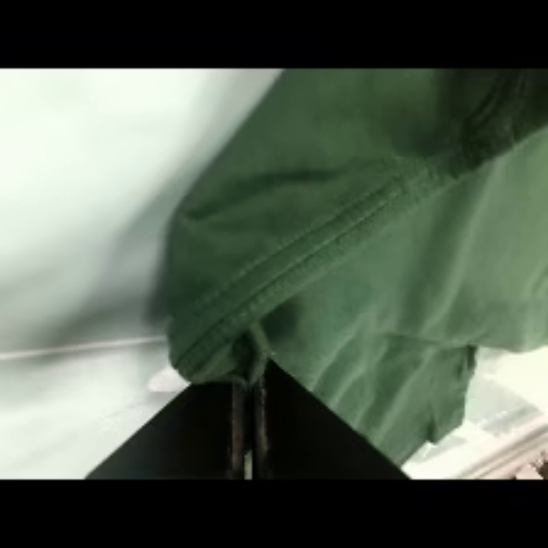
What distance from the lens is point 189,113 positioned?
0.420 feet

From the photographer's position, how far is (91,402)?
0.16 metres

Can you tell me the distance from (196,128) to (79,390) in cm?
7.7

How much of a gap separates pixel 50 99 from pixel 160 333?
74 millimetres

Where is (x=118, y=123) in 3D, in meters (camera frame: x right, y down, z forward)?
(-0.028, -0.033, 0.120)

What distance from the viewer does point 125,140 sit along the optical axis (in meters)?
0.12

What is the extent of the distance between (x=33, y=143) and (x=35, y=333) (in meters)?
0.05

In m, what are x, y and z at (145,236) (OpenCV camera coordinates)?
(-0.026, -0.011, 0.140)

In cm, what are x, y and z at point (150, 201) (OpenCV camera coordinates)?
(-2.4, -1.9, 13.5)

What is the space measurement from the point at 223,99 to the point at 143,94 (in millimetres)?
20

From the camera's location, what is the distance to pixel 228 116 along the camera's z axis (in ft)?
0.44

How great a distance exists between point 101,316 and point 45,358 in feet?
0.06

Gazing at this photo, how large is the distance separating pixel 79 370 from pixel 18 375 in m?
0.02

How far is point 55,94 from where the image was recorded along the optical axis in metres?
0.11

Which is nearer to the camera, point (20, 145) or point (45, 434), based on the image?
point (20, 145)

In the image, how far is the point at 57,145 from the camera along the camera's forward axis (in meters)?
0.12

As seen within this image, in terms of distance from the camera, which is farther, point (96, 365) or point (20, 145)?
point (96, 365)

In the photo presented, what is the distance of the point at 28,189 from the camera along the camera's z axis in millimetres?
116

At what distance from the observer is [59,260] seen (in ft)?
0.43

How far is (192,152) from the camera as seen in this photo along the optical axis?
0.13 metres
